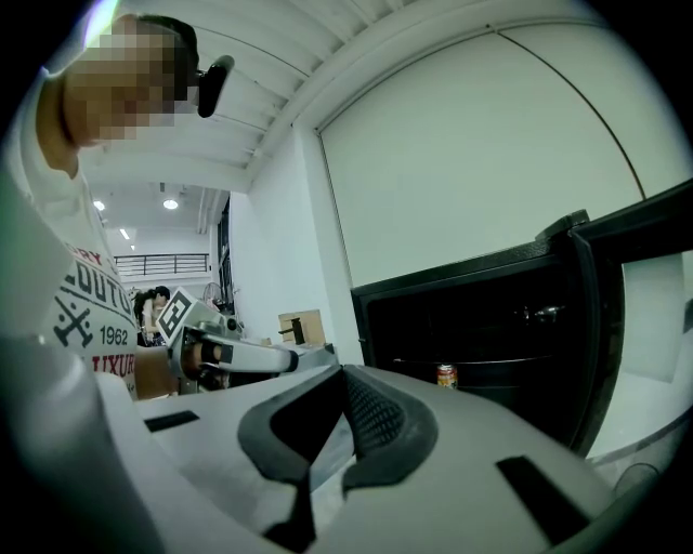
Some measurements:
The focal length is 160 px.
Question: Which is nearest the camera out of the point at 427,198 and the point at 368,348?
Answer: point at 368,348

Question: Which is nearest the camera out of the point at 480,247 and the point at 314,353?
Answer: point at 480,247

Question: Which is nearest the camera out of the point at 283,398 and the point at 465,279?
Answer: point at 283,398

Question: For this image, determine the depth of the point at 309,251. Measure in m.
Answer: 0.990

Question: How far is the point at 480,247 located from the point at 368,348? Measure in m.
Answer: 0.650

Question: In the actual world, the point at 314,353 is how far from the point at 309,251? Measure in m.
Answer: 0.591

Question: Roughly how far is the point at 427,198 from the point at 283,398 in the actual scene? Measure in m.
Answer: 0.895

